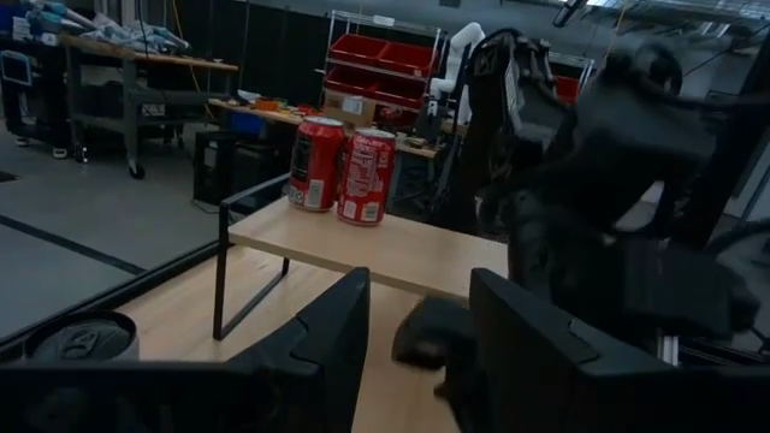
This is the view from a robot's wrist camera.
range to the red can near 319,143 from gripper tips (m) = 0.427
